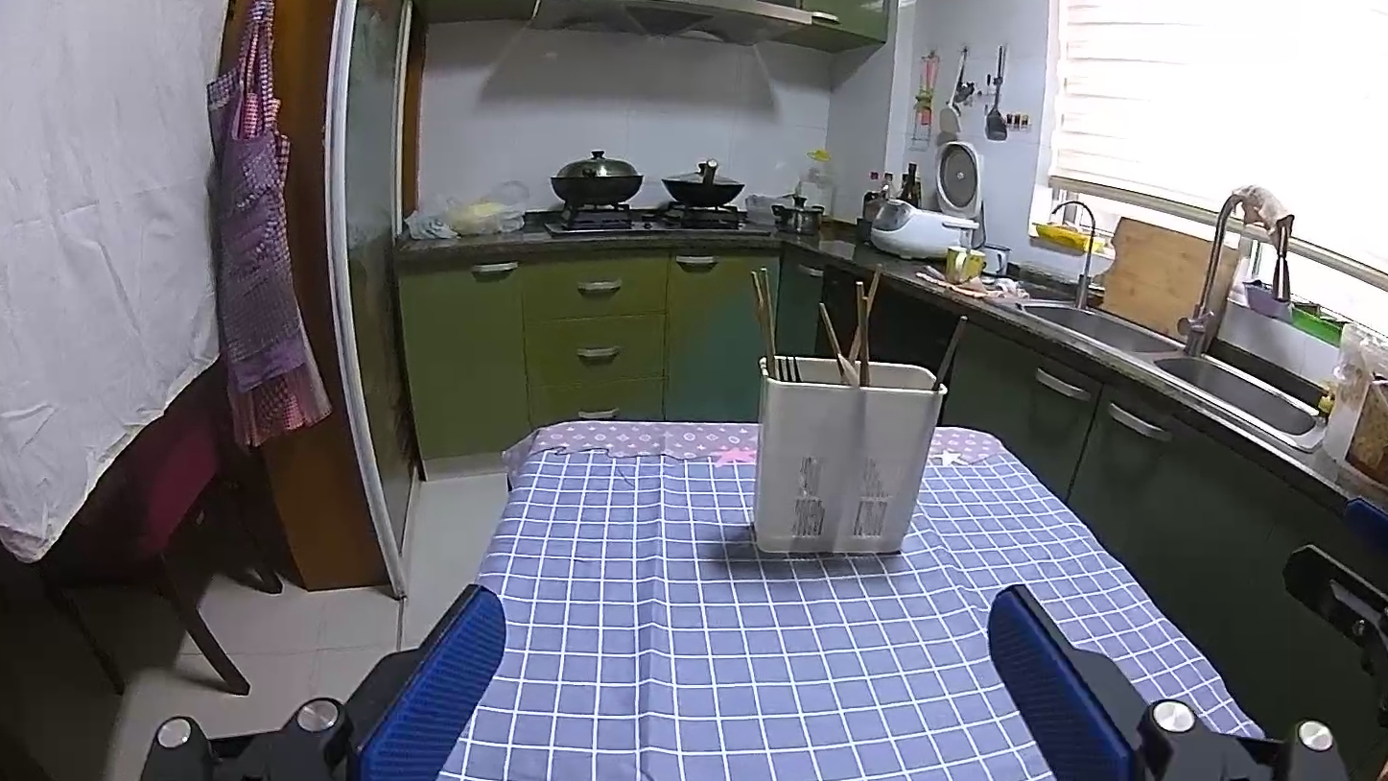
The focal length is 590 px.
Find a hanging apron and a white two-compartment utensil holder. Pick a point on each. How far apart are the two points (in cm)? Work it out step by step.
Hanging apron: pixel (255, 223), depth ~ 80.0 cm
White two-compartment utensil holder: pixel (847, 462), depth ~ 46.5 cm
Offset across the image ~ 111.8 cm
Depth offset = 80.0 - 46.5 = 33.5 cm
Total distance = sqrt(offset across the image**2 + depth offset**2) = sqrt(111.8**2 + 33.5**2) = 116.7 cm
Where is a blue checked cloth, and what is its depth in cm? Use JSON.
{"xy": [751, 712], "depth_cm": 34.4}
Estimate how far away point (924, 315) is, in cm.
136.1
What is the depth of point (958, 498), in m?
0.610
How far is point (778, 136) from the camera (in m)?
2.344
